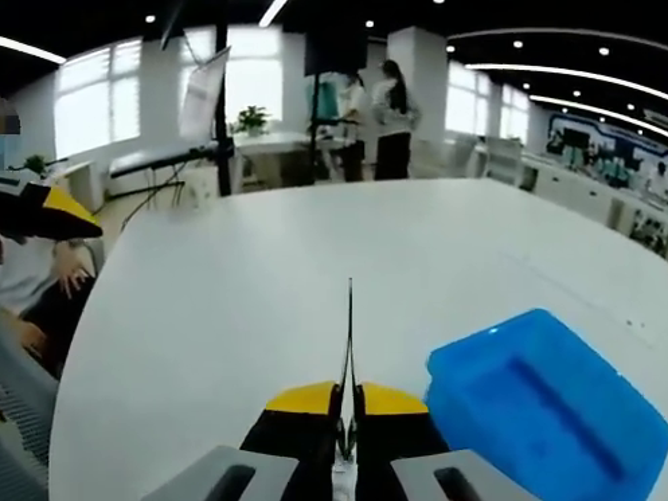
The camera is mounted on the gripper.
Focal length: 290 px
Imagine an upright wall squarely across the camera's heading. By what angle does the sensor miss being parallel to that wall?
27 deg.

